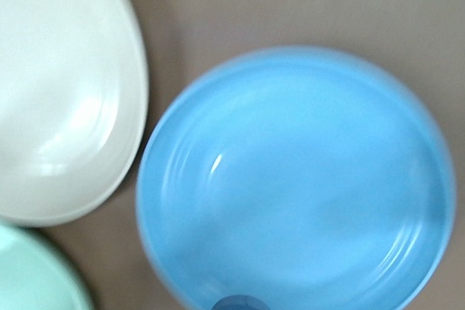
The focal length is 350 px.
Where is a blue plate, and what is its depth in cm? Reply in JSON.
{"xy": [297, 190], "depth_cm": 23.0}
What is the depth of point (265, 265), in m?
0.251
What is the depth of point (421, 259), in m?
0.222
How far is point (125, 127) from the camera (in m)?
0.222
